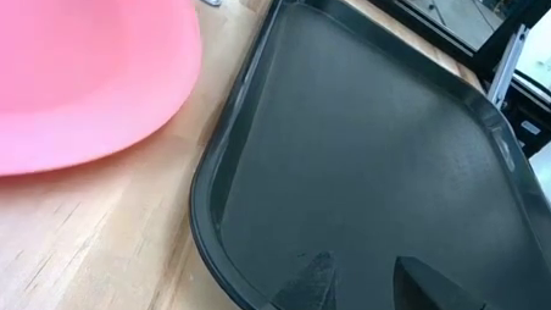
Say whether the tray at (400, 184) is left of the gripper. no
How far forward of the tool tip is the tray at (400, 184), along the tool axis? Roughly is fine. 18 centimetres in the pointing direction.
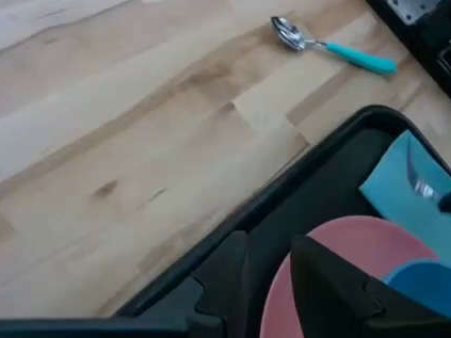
Say whether the spoon at (332, 47) is left of the gripper. no
How far forward of the tool tip is the spoon at (332, 47), along the tool axis? Roughly is fine. 37 centimetres in the pointing direction.
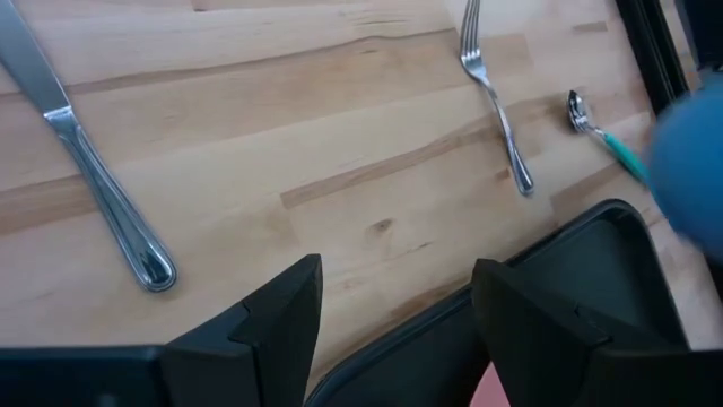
Say whether the green handle at (609, 139) is left of the gripper. no
How far forward of the tool tip is the green handle at (609, 139), along the tool axis? Roughly is fine. 34 centimetres in the pointing direction.
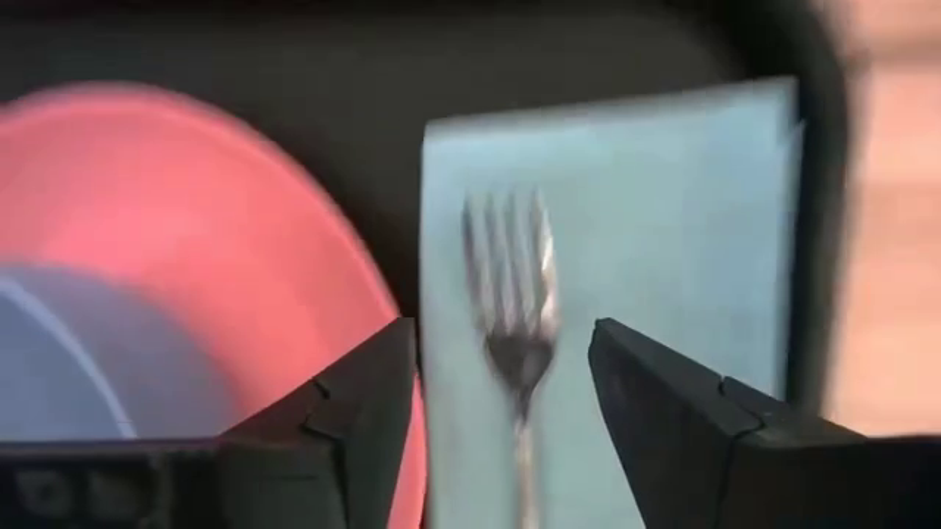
How far forward of the tool tip is the fork at (513, 331), along the tool axis? Roughly is fine. 5 centimetres in the pointing direction.
